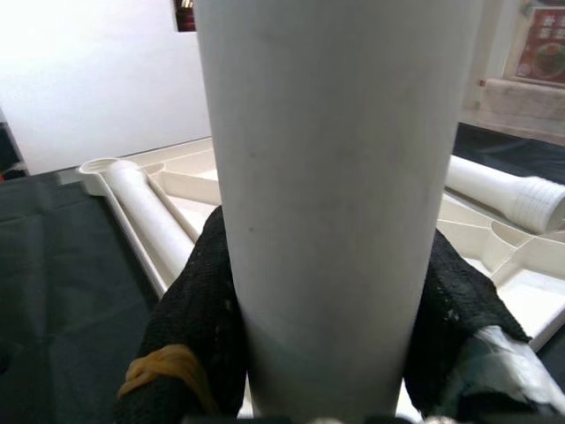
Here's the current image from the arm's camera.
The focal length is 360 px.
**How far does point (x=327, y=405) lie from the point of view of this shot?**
Estimated at 6 centimeters.

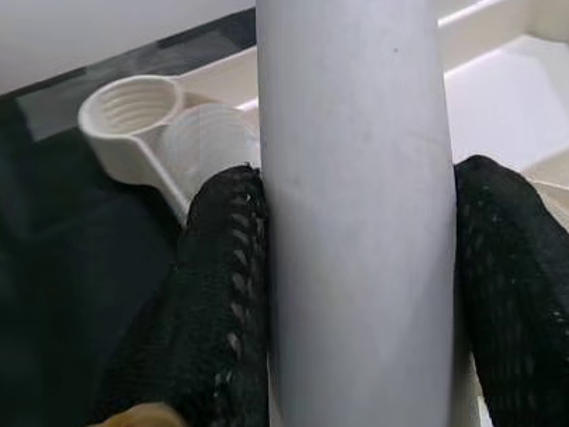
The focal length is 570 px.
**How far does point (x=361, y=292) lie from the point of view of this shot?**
Estimated at 8 centimeters.

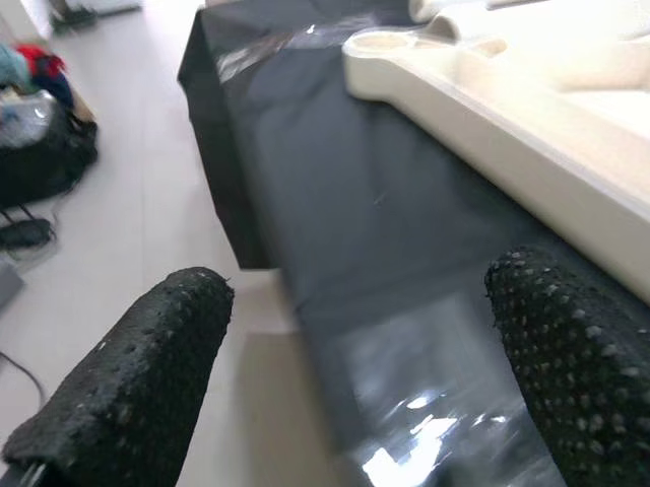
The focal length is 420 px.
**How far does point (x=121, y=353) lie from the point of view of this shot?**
Estimated at 6 centimeters.

